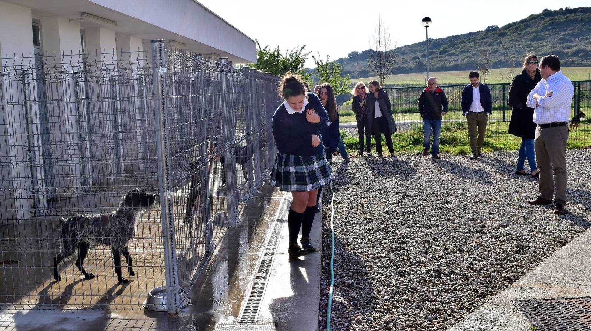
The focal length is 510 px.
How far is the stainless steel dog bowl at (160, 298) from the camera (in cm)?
414.5
